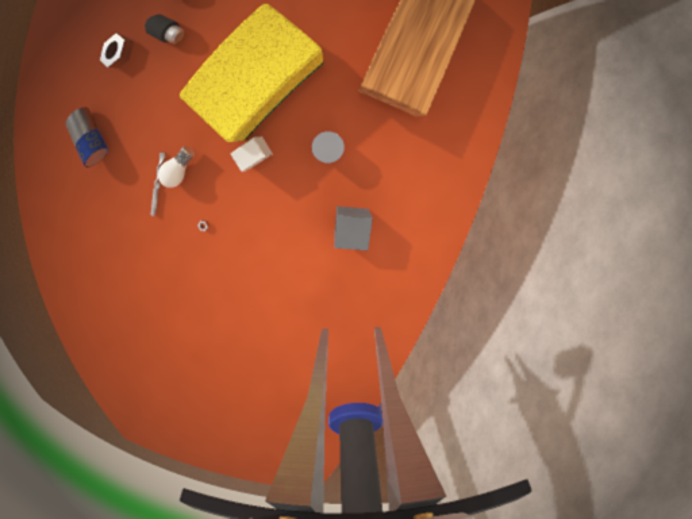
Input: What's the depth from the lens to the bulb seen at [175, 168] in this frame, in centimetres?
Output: 19.6 centimetres
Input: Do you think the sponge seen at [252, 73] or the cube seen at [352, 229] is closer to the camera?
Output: The sponge
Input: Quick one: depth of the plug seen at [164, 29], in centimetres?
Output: 13.4 centimetres
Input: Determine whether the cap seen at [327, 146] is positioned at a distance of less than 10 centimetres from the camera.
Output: No
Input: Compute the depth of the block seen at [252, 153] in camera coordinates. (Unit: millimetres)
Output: 191 millimetres
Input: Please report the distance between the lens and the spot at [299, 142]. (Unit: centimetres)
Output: 21.4 centimetres
